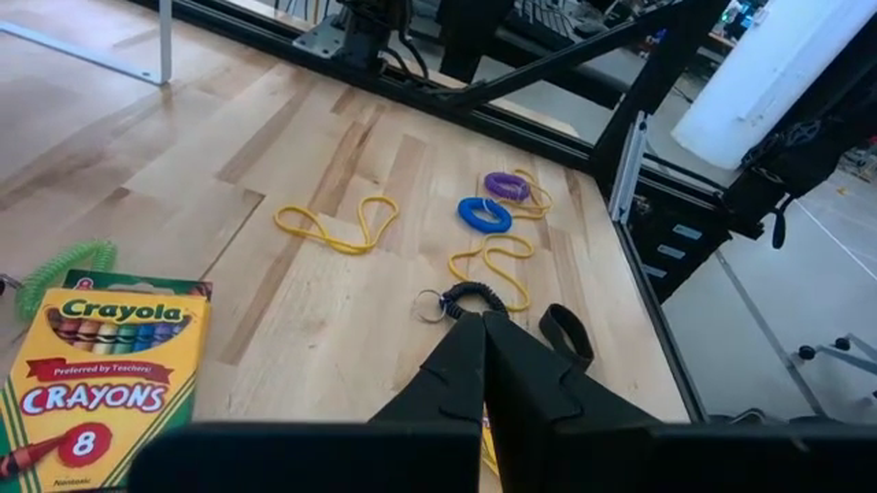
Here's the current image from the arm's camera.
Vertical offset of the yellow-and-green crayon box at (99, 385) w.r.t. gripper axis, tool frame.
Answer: Down by 7.0cm
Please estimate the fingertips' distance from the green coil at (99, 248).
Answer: Approximately 26.5cm
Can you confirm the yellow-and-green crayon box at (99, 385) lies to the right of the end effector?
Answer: No
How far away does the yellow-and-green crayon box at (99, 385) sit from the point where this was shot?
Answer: Approximately 19.9cm
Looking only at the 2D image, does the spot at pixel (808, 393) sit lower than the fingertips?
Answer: Yes
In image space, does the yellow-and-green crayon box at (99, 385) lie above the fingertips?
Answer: No
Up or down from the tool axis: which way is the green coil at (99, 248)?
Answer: Down
